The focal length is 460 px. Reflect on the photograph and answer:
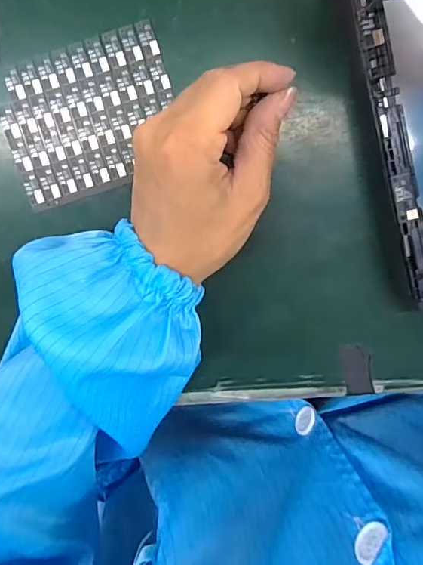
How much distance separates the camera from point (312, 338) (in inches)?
11.65

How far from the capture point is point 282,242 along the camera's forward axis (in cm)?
27.8

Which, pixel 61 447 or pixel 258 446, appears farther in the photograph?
pixel 258 446

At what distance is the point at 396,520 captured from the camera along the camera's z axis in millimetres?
251

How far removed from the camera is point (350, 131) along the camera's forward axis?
26.6 cm

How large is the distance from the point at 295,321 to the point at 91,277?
131 millimetres

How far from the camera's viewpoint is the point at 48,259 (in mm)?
235

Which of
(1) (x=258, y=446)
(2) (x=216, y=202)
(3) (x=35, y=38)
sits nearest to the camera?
(2) (x=216, y=202)

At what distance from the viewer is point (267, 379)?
302mm

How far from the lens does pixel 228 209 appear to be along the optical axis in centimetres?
21.8

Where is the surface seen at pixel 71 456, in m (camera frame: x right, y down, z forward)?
(-0.071, 0.085, 0.250)

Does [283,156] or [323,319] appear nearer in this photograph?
[283,156]

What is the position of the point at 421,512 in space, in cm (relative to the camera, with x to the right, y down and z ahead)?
(10.5, 11.2, 25.6)

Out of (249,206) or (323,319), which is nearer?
(249,206)

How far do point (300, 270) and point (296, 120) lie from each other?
0.294 feet

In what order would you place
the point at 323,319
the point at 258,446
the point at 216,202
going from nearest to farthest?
the point at 216,202, the point at 323,319, the point at 258,446

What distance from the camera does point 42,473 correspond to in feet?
0.810

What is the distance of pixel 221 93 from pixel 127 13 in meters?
0.104

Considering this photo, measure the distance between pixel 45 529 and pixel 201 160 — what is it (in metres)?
0.211

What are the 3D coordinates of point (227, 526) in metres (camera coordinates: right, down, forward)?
(0.009, 0.131, 0.281)

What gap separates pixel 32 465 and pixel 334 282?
0.191 m

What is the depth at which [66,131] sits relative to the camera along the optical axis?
258mm

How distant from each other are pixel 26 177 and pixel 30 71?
0.202 ft
